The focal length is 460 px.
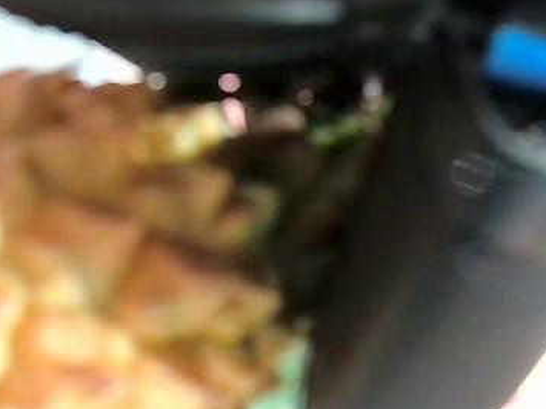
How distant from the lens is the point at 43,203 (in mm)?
72

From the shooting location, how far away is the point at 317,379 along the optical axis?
2.76 inches

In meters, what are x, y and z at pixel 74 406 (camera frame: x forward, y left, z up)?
(0.069, 0.029, -0.029)

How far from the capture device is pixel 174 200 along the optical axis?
7.4cm

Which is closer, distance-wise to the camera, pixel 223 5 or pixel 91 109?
pixel 223 5

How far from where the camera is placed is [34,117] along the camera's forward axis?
7.8 centimetres

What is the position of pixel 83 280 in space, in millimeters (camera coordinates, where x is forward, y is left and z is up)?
(70, 27, -11)

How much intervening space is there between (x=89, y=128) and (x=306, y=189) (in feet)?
0.12

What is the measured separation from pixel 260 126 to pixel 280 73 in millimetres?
15

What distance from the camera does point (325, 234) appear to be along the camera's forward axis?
0.08 m

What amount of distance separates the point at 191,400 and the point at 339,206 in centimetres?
3.9

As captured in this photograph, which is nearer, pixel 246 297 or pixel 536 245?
pixel 536 245

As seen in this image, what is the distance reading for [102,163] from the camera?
7.4 centimetres

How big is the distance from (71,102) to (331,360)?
5.9 centimetres

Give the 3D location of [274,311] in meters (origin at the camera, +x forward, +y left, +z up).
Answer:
(0.077, 0.000, -0.018)

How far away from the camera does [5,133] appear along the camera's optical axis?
0.07 m

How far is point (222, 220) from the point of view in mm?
75

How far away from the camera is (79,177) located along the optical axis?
73mm
